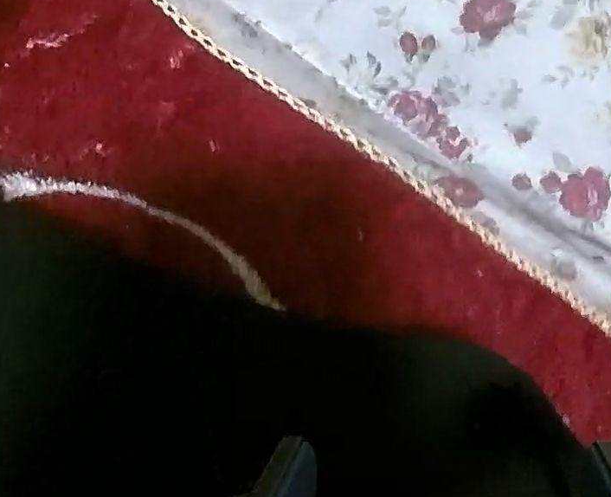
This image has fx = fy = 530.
what depth is the surface at <85, 64> at
Answer: ~17.5 cm
What's the spatial distance between the surface at <515, 59> and the red-and-white blanket located at <124, 103>?
Answer: ~14.8 cm
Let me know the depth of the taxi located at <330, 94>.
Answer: taxi not visible
